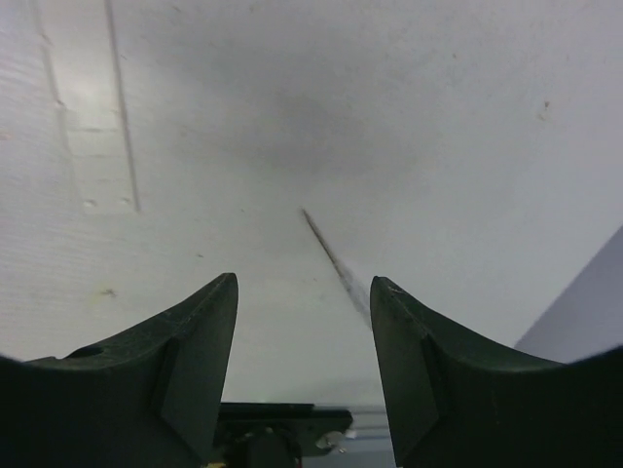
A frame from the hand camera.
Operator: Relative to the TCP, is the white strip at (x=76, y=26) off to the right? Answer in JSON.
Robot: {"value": false}
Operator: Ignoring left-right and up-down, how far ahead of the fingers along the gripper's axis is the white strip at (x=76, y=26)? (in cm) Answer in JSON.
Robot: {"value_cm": 8.9}
